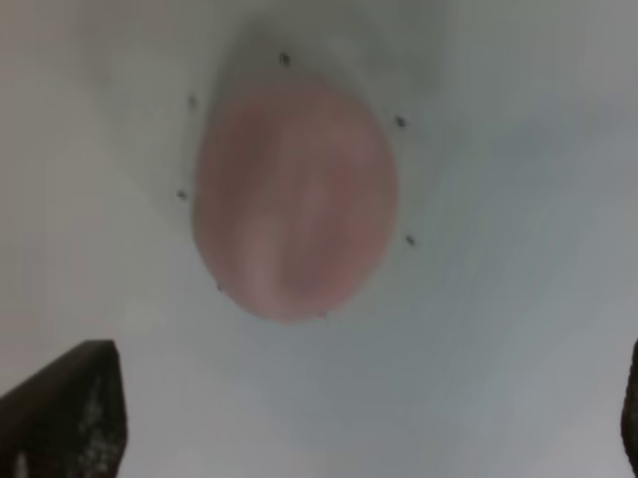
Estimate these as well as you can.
What distance separates the peach from the camera? Roughly is fine.
~21 cm

Tell me the width of the peach in the real world. Roughly is fine.
~7 cm

